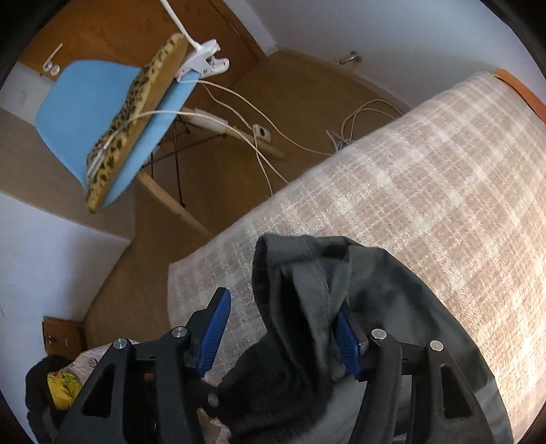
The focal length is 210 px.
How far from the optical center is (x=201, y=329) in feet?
0.25

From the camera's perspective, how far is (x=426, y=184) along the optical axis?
0.13 metres

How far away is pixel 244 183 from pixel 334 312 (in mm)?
723

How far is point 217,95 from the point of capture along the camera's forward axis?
1.02 m

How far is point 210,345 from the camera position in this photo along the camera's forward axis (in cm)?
7.4

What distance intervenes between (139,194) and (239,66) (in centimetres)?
106.7

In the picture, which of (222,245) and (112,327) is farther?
(112,327)

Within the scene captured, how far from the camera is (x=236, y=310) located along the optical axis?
16.8cm

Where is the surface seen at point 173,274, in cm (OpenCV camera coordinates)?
(-13.2, 4.9, 24.7)

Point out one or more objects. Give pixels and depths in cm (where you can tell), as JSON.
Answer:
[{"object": "leopard-print cushion", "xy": [135, 109], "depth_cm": 25.4}, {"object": "white clip lamp", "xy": [204, 58]}, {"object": "blue chair", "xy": [78, 112]}, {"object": "beige plaid blanket", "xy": [426, 188], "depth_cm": 12.7}]

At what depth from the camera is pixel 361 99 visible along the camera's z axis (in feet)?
1.85

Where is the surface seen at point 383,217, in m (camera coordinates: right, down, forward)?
(0.076, -0.014, 0.139)

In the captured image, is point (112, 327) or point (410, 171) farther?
point (112, 327)

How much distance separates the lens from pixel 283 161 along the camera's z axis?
66.6cm

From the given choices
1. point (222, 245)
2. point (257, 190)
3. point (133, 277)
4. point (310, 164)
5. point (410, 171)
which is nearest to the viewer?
point (410, 171)

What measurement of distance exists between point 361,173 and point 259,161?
64.2 cm

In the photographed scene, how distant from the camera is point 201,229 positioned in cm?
70.1

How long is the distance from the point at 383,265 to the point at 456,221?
6.7cm
